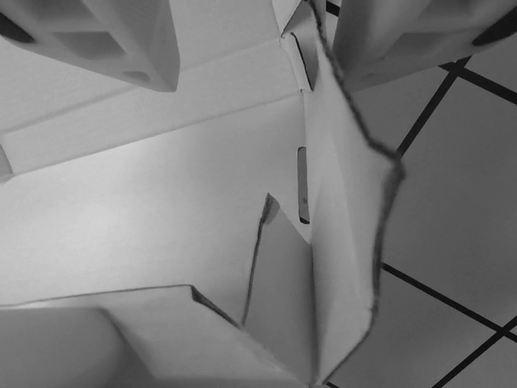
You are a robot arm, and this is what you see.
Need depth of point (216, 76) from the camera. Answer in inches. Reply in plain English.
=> 6.5 inches or so.
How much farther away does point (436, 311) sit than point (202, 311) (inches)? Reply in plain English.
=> Close to 4.6 inches.
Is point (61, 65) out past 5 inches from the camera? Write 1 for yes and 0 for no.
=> 1
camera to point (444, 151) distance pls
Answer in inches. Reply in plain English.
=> Close to 5.9 inches.
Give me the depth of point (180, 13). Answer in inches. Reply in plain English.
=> 6.2 inches, roughly.
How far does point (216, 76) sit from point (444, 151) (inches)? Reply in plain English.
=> 4.6 inches
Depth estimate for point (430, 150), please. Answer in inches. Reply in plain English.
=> It's roughly 5.9 inches from the lens.
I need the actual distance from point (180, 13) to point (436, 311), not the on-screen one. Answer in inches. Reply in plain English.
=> 8.2 inches
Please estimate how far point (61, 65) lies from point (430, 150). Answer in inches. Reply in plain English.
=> ~8.2 inches
